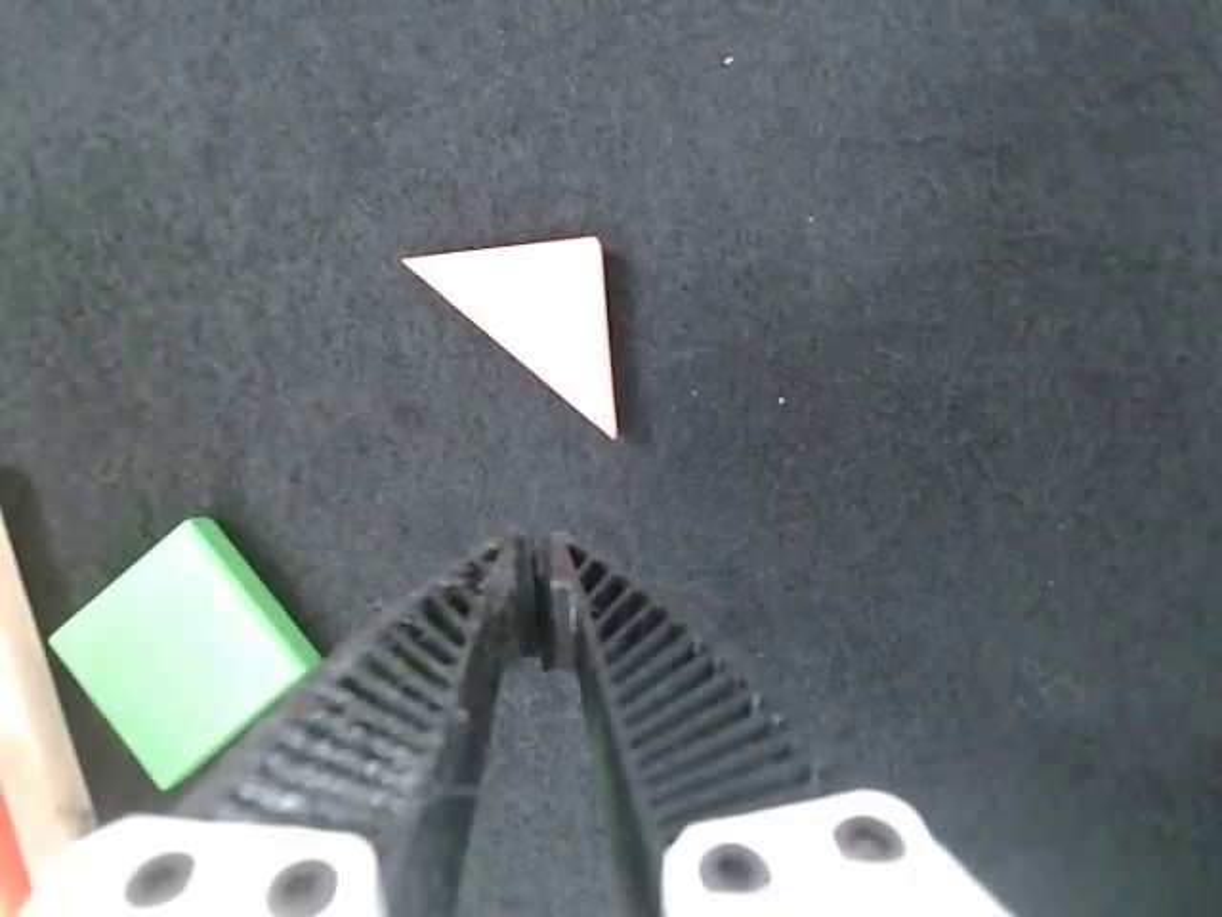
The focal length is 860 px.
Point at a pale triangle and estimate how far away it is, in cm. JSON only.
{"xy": [537, 325], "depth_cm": 16.2}
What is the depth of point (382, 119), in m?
0.166
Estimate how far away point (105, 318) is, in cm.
16.9
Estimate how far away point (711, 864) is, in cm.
7.5
